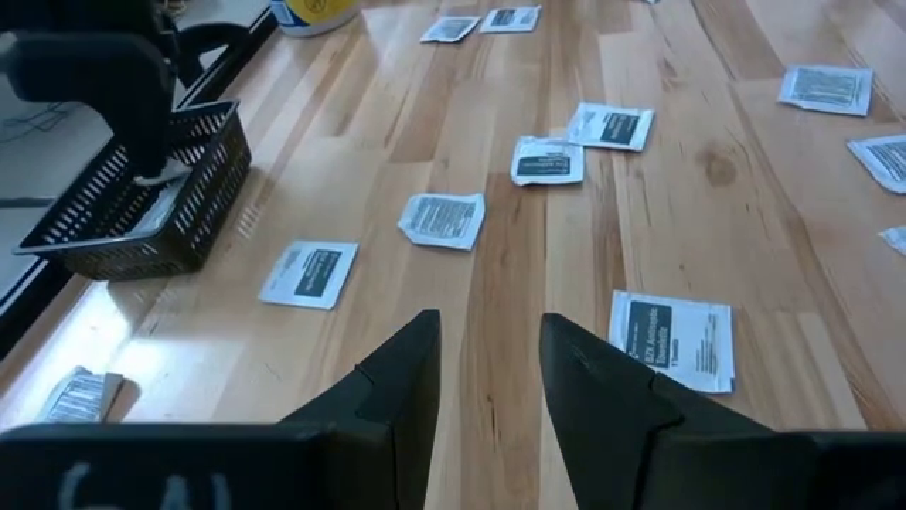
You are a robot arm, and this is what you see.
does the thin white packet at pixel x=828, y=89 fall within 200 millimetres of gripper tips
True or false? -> false
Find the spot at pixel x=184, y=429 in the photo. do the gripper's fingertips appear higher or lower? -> In the photo, the gripper's fingertips appear higher than the spot at pixel x=184, y=429.
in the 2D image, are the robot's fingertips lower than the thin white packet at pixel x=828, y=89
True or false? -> True.
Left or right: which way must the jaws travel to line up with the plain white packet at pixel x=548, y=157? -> Pretty sure it's right.
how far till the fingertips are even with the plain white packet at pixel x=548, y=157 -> Roughly 24.9 centimetres.
